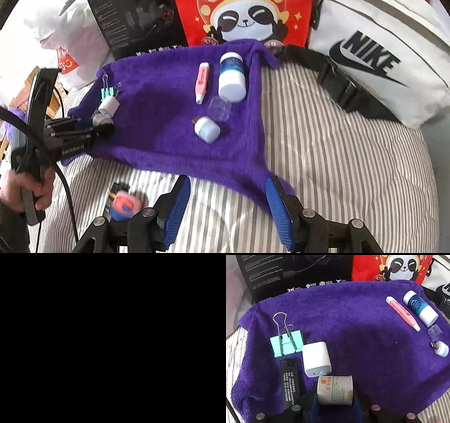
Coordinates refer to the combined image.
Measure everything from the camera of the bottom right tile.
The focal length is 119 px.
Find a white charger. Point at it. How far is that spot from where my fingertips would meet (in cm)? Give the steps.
Where the fingertips would meet: pixel (335, 385), depth ~ 13.1 cm
White charger: pixel (316, 359), depth ~ 11.5 cm
Forward = object depth - fingertip depth = 11.5 - 13.1 = -1.6 cm
Right of the fingertips ~ -1.8 cm
Down from the fingertips ~ -3.1 cm
Total distance = sqrt(forward**2 + right**2 + down**2) = sqrt((-1.6)**2 + (-1.8)**2 + (-3.1)**2) = 3.9 cm
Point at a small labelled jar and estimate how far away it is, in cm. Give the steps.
Position in the image: (335, 390)
Edges: (317, 390), (353, 390)
Size in the image = 353 - 317 = 36 px
Real size ~ 3.1 cm
Distance = focal length * real size / size in the image = 119 * 3.1 / 36 = 10.2 cm
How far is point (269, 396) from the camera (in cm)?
10.9
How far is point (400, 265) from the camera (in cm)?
17.5
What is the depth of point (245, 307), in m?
0.175
